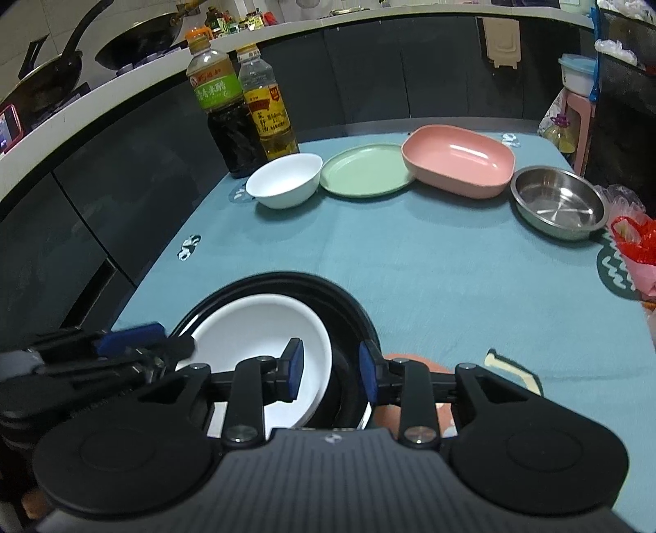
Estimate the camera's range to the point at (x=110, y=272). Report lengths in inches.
16.4

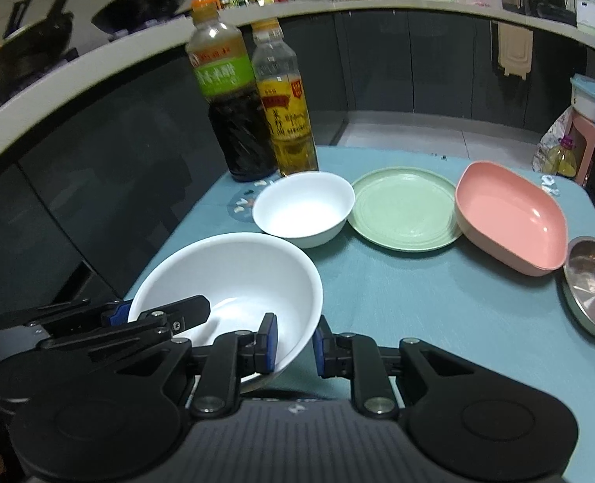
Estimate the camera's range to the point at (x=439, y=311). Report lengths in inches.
8.6

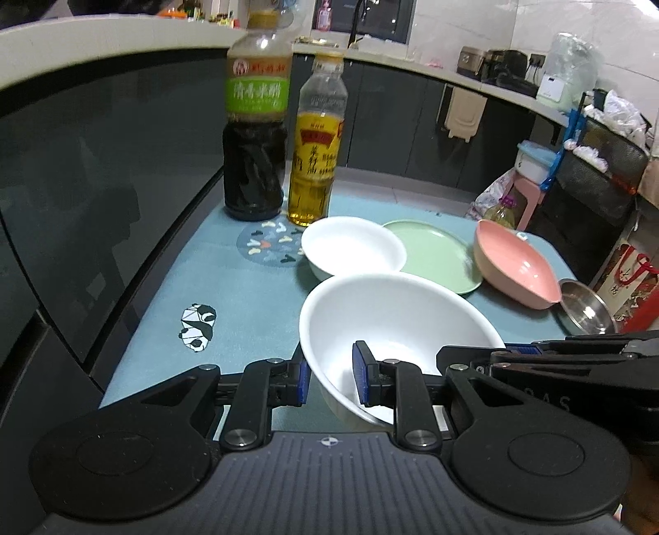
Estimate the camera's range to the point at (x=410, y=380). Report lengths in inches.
3.6

